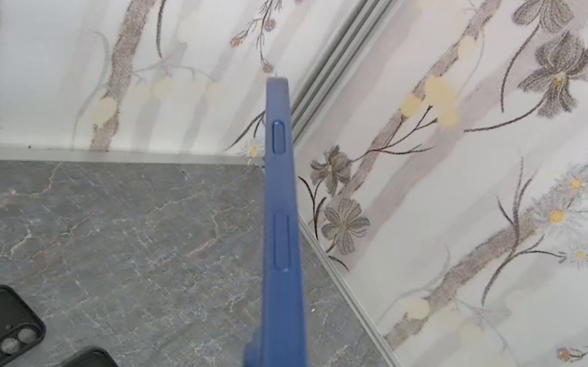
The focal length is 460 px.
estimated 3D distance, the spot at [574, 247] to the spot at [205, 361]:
535 millimetres
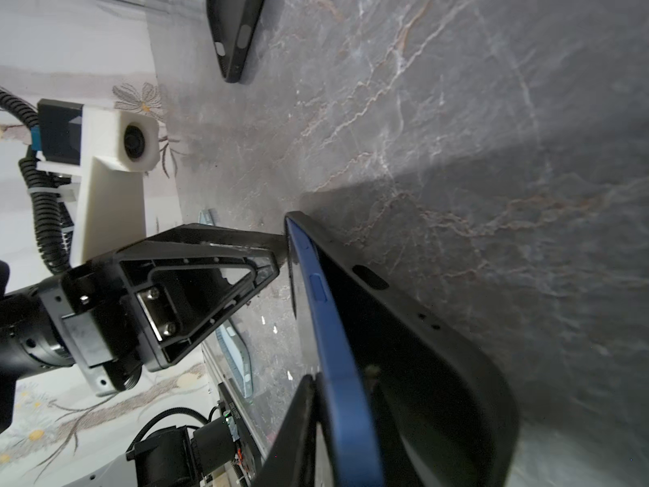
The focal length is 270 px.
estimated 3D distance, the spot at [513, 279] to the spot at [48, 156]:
229 millimetres
